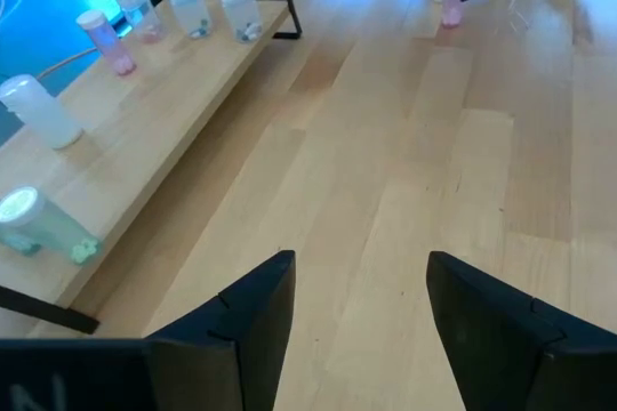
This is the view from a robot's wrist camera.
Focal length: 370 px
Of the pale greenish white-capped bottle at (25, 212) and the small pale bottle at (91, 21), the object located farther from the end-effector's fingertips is the small pale bottle.
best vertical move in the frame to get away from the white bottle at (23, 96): down
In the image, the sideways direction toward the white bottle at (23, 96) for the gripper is left.
